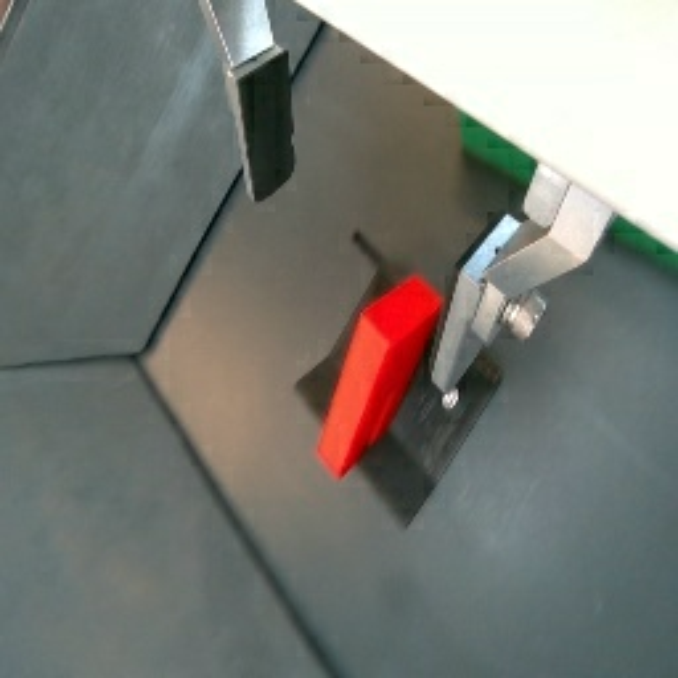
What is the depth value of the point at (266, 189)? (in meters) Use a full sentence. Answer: From the viewpoint of this photo, the point at (266, 189) is 0.163 m away.
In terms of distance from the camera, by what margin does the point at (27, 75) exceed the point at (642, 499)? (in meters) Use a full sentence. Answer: With the point at (642, 499) set to zero depth, the point at (27, 75) sits at 0.085 m.
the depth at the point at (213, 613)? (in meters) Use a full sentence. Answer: The point at (213, 613) is at a depth of 0.339 m.
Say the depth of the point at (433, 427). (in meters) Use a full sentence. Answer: The depth at the point at (433, 427) is 0.322 m.
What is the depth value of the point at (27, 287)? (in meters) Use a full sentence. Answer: The point at (27, 287) is at a depth of 0.404 m.
